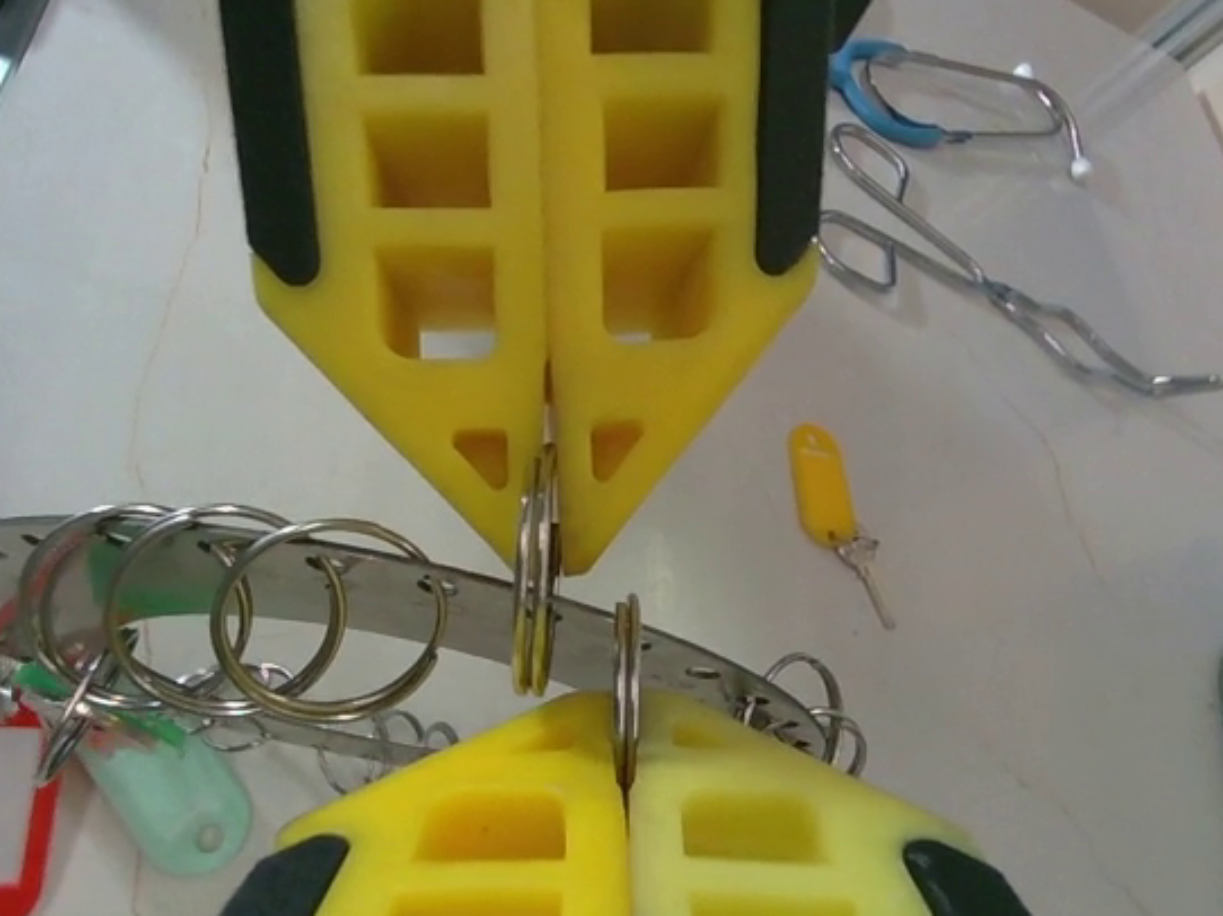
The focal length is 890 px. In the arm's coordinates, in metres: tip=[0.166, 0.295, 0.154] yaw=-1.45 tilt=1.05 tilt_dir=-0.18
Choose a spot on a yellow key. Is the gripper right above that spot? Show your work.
Yellow key: pixel (820, 472)
Where the gripper would land: (339, 833)
Offset right in the picture ≈ 0.149 m
Offset up in the picture ≈ 0.123 m
Picture right, in the arm's axes = (cos(yaw), sin(yaw)) = (cos(-1.45), sin(-1.45)) = (0.121, -0.993)
Picture up, in the arm's axes = (-sin(yaw), cos(yaw)) = (0.993, 0.121)
Move = offset right × picture right + offset up × picture up = 0.149 × (0.121, -0.993) + 0.123 × (0.993, 0.121) = (0.140, -0.133) m
Goal = tip + move = (0.166, 0.295) + (0.140, -0.133) = (0.306, 0.162) m
Length of the move = √(0.140² + (-0.133)²) = 0.193 m
Lined up (within 0.02 m)? 0.193 ≥ 0.02, so no
